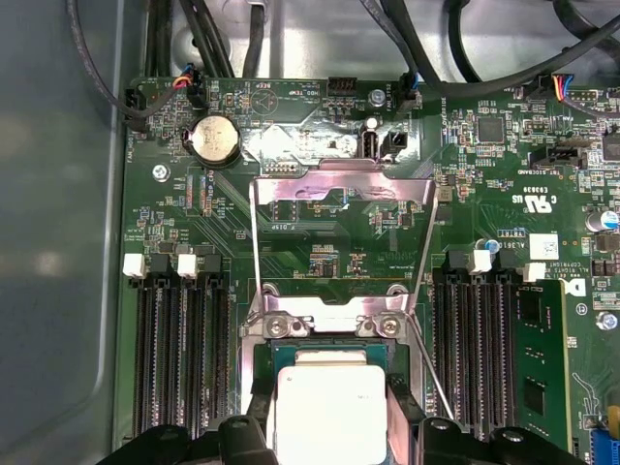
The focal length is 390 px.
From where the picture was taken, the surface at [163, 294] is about 0.158 m away.
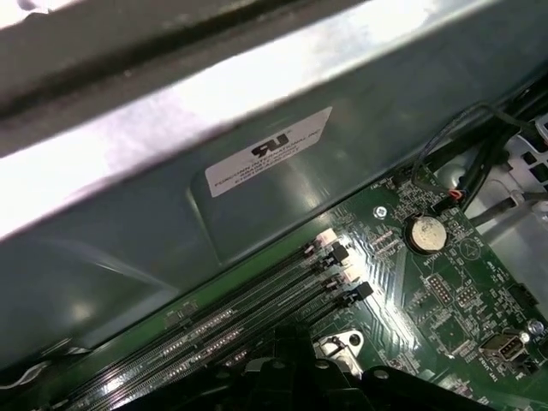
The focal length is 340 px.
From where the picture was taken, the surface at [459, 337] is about 0.174 m away.
